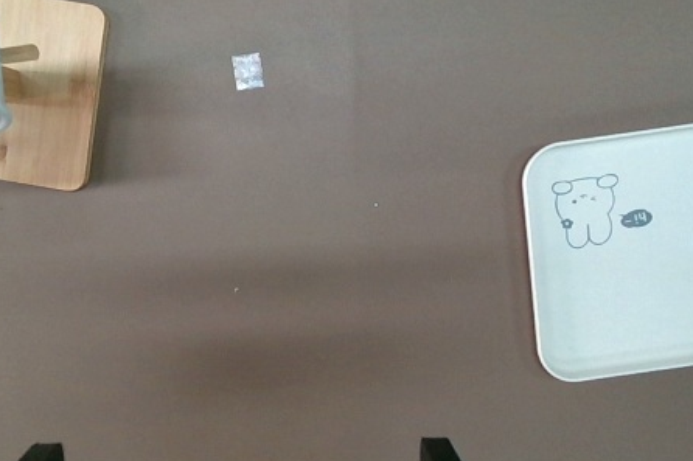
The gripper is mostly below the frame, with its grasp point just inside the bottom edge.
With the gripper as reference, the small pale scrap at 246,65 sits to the left.
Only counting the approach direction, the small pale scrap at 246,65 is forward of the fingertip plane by 37 cm.
